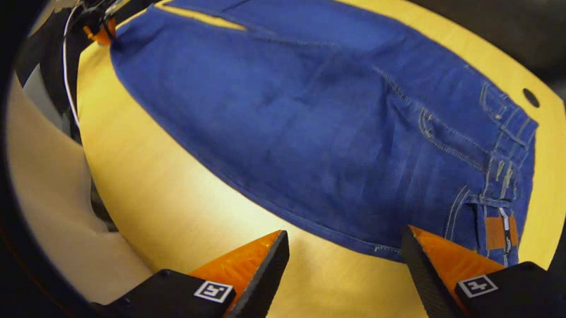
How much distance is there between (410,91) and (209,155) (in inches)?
9.83

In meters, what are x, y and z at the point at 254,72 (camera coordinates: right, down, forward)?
(-0.043, -0.124, 0.275)

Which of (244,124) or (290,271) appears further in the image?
(244,124)

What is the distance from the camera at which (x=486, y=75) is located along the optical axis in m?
0.239

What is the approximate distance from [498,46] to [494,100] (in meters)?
0.306

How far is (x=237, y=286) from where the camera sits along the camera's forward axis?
0.085 metres

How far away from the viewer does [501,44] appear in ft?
0.927

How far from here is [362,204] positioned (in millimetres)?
196

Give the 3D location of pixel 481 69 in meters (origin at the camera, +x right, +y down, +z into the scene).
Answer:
(0.330, -0.171, 0.246)

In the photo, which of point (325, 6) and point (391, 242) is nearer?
point (391, 242)

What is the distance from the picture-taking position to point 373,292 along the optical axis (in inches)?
6.46

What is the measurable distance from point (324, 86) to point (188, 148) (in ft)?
0.582

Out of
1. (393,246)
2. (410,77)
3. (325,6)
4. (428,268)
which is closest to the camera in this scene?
(428,268)

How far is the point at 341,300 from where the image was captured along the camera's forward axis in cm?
16.6

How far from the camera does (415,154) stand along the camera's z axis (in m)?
0.202

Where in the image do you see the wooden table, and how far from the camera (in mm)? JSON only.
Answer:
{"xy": [174, 186], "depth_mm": 236}

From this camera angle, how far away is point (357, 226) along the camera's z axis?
0.189m

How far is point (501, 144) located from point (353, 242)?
0.756 feet

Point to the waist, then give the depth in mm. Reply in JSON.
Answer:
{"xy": [511, 151], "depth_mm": 178}
